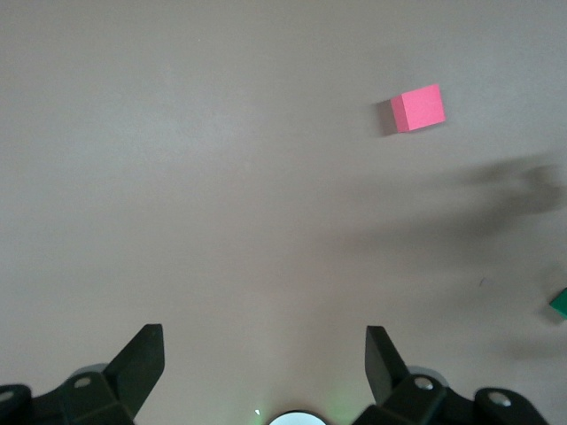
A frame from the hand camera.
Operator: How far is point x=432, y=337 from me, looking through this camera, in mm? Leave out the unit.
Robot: 675
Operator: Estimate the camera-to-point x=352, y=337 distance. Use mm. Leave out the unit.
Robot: 677
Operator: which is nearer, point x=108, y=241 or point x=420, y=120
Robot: point x=420, y=120
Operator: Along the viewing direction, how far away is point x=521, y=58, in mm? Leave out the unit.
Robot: 578
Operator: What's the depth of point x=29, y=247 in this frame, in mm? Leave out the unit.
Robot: 646
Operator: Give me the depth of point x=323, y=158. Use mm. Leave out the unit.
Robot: 612
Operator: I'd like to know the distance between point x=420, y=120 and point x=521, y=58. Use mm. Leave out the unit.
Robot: 223
